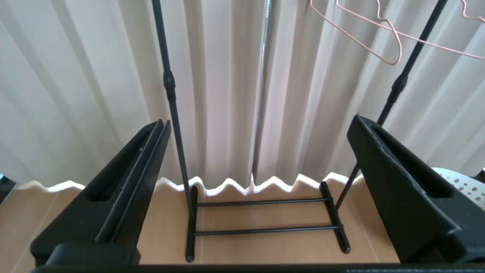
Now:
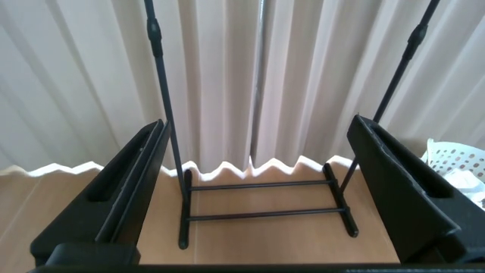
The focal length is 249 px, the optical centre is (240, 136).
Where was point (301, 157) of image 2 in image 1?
[299, 175]
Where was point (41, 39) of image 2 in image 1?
[67, 77]
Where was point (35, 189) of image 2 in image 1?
[53, 206]
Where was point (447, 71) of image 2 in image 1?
[433, 104]
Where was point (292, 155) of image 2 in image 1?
[291, 173]
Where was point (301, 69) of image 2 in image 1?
[299, 102]
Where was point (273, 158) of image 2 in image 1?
[273, 176]
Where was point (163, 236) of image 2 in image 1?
[171, 250]
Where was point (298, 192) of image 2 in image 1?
[296, 209]
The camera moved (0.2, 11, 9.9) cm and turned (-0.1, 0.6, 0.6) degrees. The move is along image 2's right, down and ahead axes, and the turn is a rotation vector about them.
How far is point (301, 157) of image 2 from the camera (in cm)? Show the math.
Same point in image 1: (299, 175)
Lens distortion: small
With the camera's turn undone = (299, 175) rotated by (0.1, -0.6, -0.6) degrees = (297, 174)
Shift in y = 174 - 157 = 17 px
Pixels from centre = 174 - 136 = 38 px
Depth = (focal length × move down - pixels from centre × move ahead) / shift = (249 × 11 - 38 × 9.9) / 17 = (2739 - 376.2) / 17 = 2362.8 / 17 = 139.0 cm
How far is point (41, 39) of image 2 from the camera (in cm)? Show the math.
Same point in image 1: (67, 77)
Lens distortion: small
With the camera's turn undone = (67, 77) rotated by (0.1, -0.6, -0.6) degrees = (62, 78)
Shift in y = 78 - 39 = 39 px
Pixels from centre = 78 - 136 = -58 px
Depth = (focal length × move down - pixels from centre × move ahead) / shift = (249 × 11 - (-58) × 9.9) / 39 = (2739 - (-574.2)) / 39 = 3313.2 / 39 = 85.0 cm
